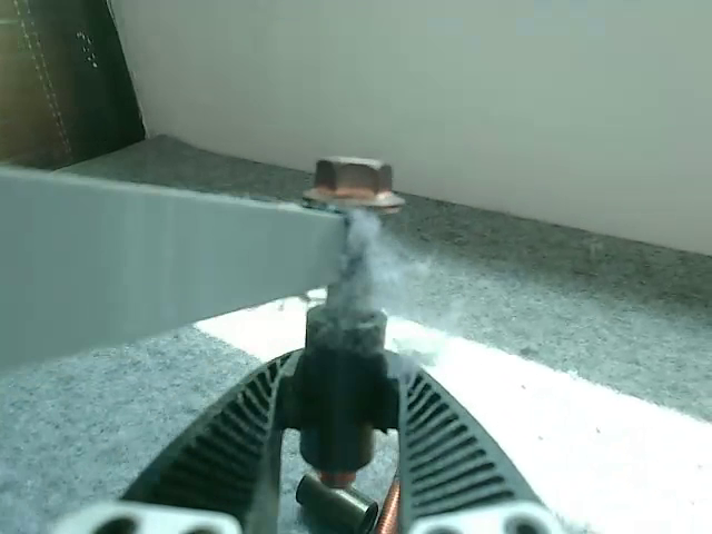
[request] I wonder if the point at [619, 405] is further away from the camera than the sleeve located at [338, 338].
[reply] yes
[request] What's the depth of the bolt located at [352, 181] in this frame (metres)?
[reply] 0.109
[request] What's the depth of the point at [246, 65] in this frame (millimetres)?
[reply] 554
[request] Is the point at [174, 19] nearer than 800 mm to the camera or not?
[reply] yes
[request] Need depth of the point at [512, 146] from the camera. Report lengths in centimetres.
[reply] 43.5
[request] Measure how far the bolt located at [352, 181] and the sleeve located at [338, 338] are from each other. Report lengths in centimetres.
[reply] 3.4
